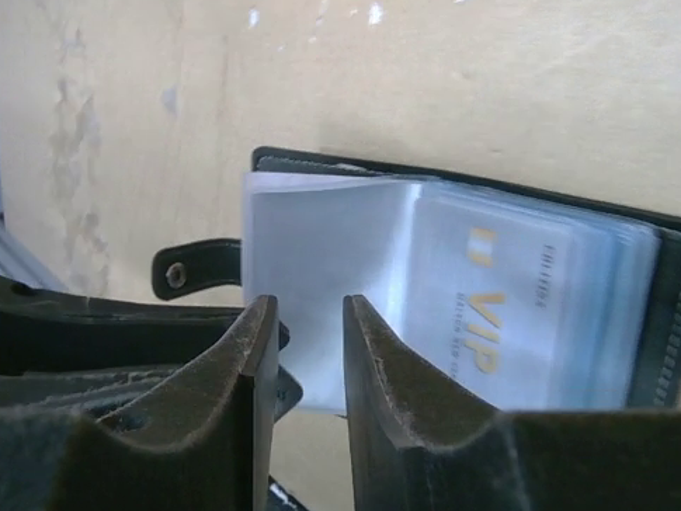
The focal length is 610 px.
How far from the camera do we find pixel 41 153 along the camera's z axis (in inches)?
19.27

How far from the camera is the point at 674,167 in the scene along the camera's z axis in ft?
0.504

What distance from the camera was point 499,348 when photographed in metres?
0.188

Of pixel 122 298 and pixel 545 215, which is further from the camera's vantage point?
pixel 122 298

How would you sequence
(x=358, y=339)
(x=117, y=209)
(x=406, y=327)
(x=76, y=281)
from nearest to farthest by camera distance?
(x=358, y=339) → (x=406, y=327) → (x=117, y=209) → (x=76, y=281)

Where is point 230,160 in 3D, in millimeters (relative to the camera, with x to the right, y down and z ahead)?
(-53, -46, 291)

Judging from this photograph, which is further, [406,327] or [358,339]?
[406,327]

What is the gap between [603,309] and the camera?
167 mm

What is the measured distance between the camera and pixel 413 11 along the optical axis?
20.0cm

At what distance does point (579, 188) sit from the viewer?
0.564 feet

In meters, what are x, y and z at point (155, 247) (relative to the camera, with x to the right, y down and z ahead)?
(-0.113, -0.005, 0.368)

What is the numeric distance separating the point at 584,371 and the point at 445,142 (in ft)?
0.269

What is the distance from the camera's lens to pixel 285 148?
260mm

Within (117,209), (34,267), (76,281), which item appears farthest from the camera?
(34,267)

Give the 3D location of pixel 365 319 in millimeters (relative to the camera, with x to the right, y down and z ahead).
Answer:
(5, 13, 125)

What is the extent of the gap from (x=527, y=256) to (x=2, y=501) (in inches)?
6.38

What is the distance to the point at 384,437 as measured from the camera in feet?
0.275

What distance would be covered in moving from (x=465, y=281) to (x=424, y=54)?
7.5 centimetres

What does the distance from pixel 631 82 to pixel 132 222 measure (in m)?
0.308

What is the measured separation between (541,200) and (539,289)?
27 millimetres

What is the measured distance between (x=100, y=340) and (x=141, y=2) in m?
0.225

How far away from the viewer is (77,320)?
17.5 centimetres
